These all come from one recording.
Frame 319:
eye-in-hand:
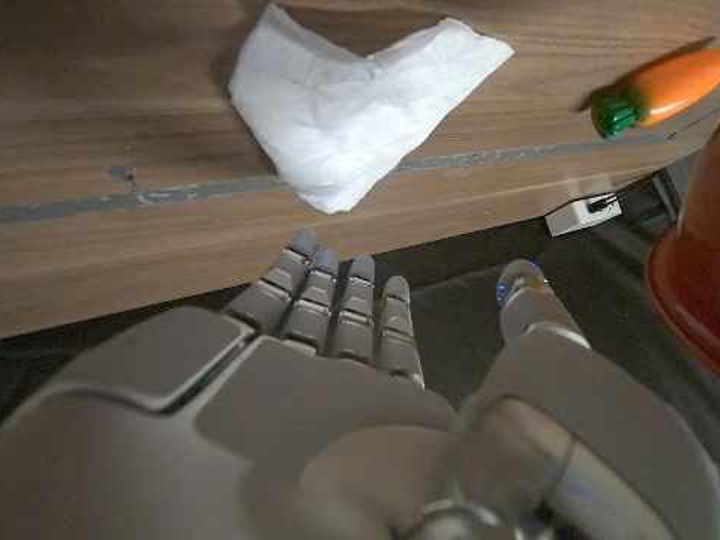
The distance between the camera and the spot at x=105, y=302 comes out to 37.1 cm.
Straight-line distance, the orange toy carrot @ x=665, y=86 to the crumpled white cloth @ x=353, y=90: 24.7 cm.
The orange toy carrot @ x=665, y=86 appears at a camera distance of 23.6 cm.
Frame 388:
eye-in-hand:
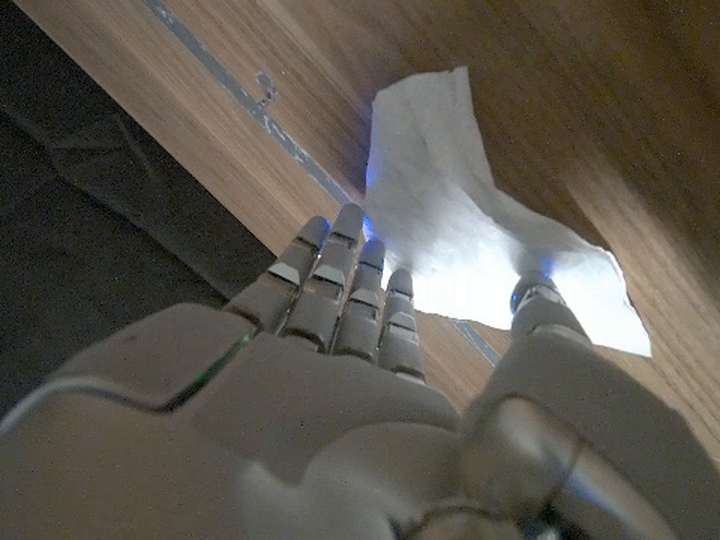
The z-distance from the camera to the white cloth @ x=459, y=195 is 12.2 cm.
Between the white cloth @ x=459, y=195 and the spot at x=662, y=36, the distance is 6.4 cm.
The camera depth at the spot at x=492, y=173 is 12.0 cm.
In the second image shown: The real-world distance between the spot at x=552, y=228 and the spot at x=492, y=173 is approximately 2.8 cm.
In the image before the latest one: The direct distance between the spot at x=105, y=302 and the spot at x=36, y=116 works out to 28.0 cm.
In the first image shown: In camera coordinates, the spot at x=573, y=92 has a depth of 24.2 cm.
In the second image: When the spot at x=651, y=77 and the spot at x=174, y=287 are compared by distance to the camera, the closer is the spot at x=651, y=77.
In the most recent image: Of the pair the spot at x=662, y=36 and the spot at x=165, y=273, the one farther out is the spot at x=165, y=273.
